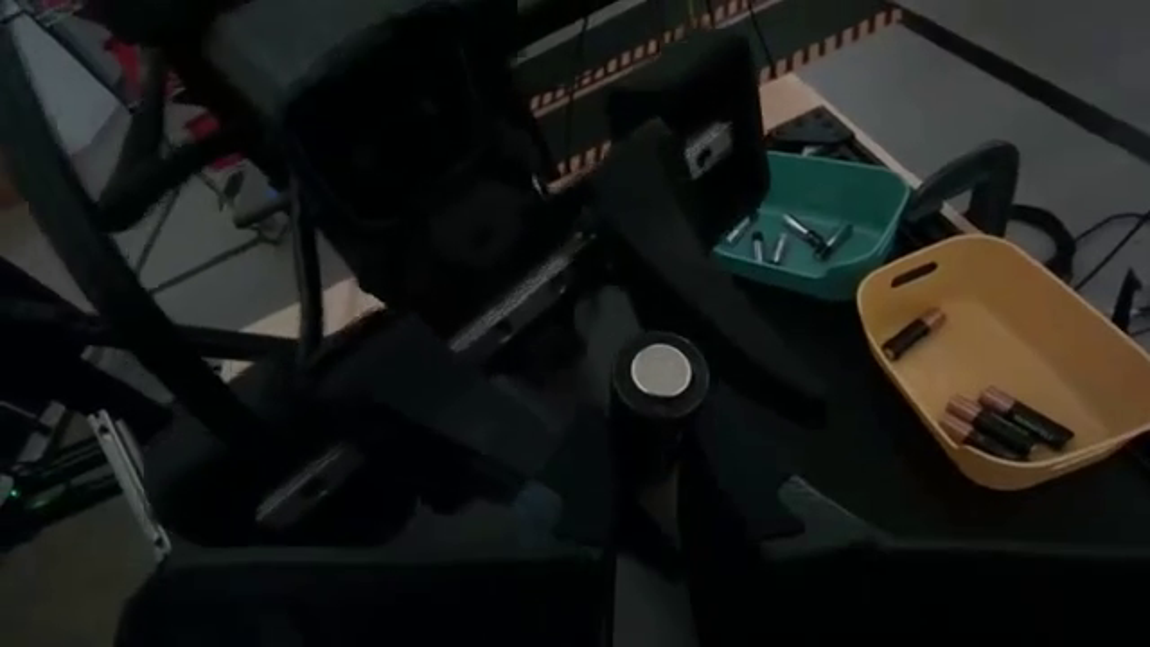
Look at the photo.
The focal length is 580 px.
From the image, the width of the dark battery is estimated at 13 mm.
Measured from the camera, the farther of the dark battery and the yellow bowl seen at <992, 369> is the yellow bowl.
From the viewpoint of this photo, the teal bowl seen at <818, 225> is 506 mm away.
